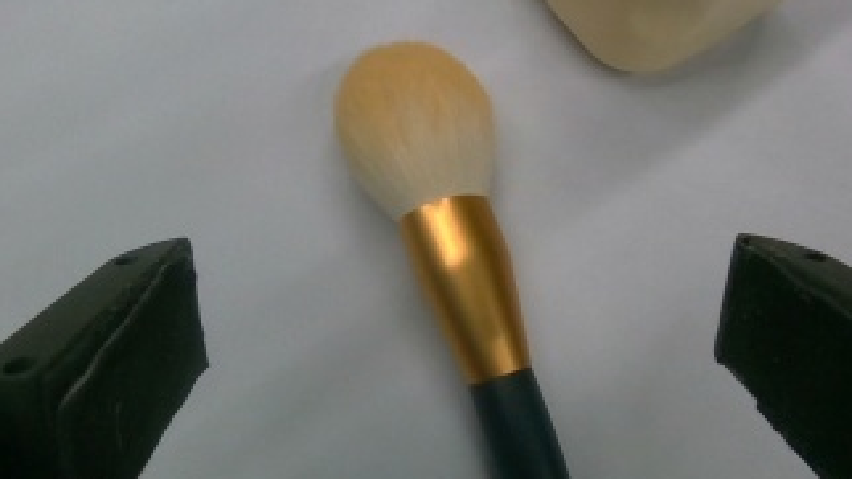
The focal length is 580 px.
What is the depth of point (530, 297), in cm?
16.4
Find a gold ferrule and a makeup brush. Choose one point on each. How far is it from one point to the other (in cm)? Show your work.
Gold ferrule: at (451, 228), depth ≈ 14.3 cm
Makeup brush: at (416, 130), depth ≈ 14.4 cm
Difference across the image ≈ 2.6 cm
Depth difference = 14.4 - 14.3 = 0.1 cm
Distance = √(difference across the image² + depth difference²) = √(2.6² + 0.1²) = 2.6 cm
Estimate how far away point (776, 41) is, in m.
0.196
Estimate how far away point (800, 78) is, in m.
0.192
